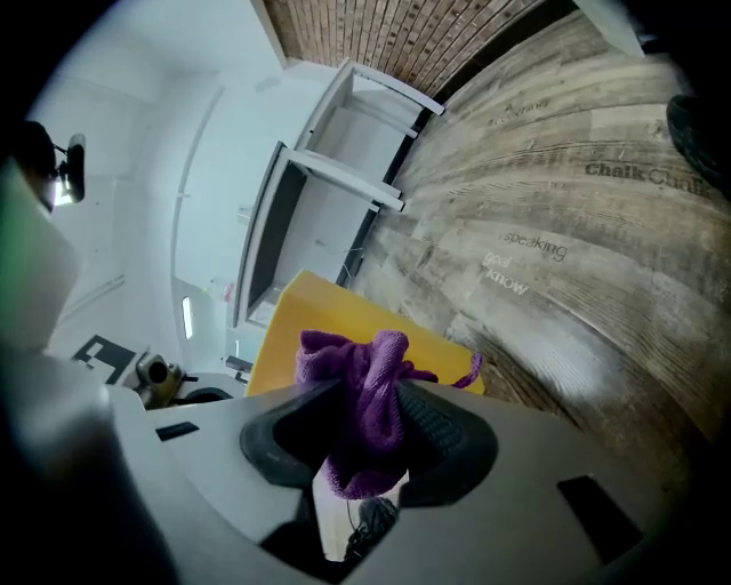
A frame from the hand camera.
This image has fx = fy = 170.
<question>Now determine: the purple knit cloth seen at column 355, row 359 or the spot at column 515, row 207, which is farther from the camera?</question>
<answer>the spot at column 515, row 207</answer>
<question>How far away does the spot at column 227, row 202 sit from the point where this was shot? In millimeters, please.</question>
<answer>1281 mm</answer>
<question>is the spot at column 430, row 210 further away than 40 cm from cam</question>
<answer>yes</answer>
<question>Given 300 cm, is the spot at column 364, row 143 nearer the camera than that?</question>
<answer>yes</answer>
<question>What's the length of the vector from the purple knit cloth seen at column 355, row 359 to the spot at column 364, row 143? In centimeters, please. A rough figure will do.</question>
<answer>182 cm</answer>
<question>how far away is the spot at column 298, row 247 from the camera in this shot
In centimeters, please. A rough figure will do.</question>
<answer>159 cm</answer>
